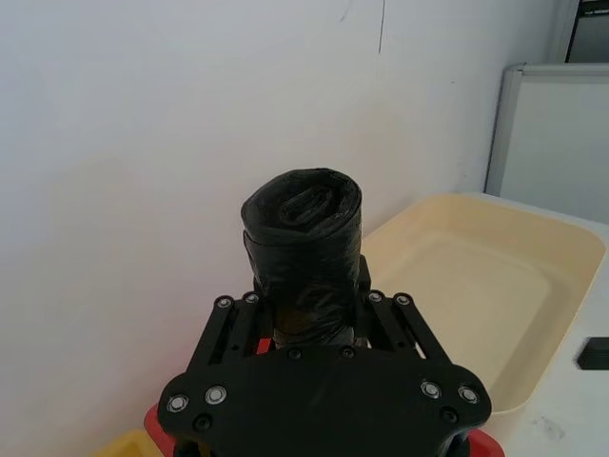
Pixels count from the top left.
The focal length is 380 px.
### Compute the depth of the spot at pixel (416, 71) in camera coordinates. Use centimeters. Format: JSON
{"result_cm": 55.7}

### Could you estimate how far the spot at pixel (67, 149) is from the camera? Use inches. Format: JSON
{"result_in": 10.4}

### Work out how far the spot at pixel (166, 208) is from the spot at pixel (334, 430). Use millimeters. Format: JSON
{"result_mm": 280}

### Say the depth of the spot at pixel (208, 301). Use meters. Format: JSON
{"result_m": 0.396}

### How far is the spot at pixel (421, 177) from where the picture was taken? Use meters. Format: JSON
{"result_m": 0.673}

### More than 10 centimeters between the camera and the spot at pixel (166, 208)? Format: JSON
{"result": true}

